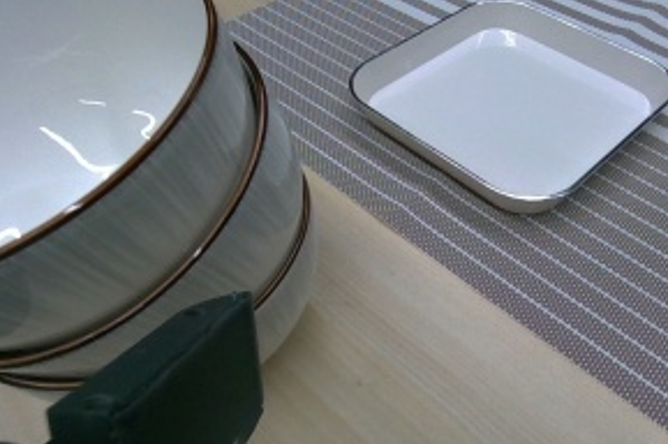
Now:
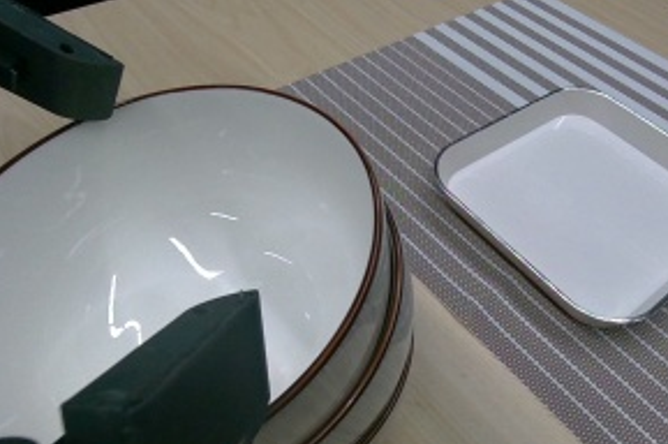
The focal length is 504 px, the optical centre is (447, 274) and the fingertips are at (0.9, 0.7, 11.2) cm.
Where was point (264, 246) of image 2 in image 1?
[144, 132]
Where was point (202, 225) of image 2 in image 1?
[74, 114]
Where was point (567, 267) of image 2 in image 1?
[490, 162]
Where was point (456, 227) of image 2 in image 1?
[379, 142]
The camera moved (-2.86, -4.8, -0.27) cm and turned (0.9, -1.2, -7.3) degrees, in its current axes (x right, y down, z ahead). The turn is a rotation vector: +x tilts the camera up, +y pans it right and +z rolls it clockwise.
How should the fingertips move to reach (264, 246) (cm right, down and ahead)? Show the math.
Match in image 1: (144, 132)
Lens distortion: small
Without the rotation = (144, 132) rotated by (-0.9, 1.2, 7.3) degrees = (179, 106)
Disparity in y = 106 - 246 = -140 px
Pixels from centre = 106 - 274 = -168 px
Depth = (focal length * move down - pixels from centre * move ahead) / disparity = (504 * (-4.8) - (-168) * (-0.27)) / (-140) = (-2419.2 - 45.36) / (-140) = -2464.56 / (-140) = 17.6 cm
Right of the camera = (x - centre x) * depth / focal length = (264 - 447) * 17.6 / 504 = -6.4 cm
Down from the camera = (y - centre y) * depth / focal length = (246 - 274) * 17.6 / 504 = -1.0 cm
Offset = (right, down, depth) - fingertips = (-6.4, -1.0, 17.6) - (0.9, 0.7, 11.2) = (-7.3, -1.7, 6.4) cm
Between the fingers? no
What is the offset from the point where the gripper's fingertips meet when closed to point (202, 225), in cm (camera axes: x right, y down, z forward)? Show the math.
Match in image 1: (74, 114)
Lens distortion: small
Without the rotation = (74, 114) rotated by (-0.9, 1.2, 7.3) degrees = (114, 81)
Disparity in y = 81 - 225 = -144 px
Pixels from centre = 81 - 274 = -193 px
Depth = (focal length * move down - pixels from centre * move ahead) / disparity = (504 * (-4.8) - (-193) * (-0.27)) / (-144) = (-2419.2 - 52.11) / (-144) = -2471.31 / (-144) = 17.2 cm
Right of the camera = (x - centre x) * depth / focal length = (202 - 447) * 17.2 / 504 = -8.4 cm
Down from the camera = (y - centre y) * depth / focal length = (225 - 274) * 17.2 / 504 = -1.7 cm
Offset = (right, down, depth) - fingertips = (-8.4, -1.7, 17.2) - (0.9, 0.7, 11.2) = (-9.3, -2.4, 6.0) cm
Between the fingers? no
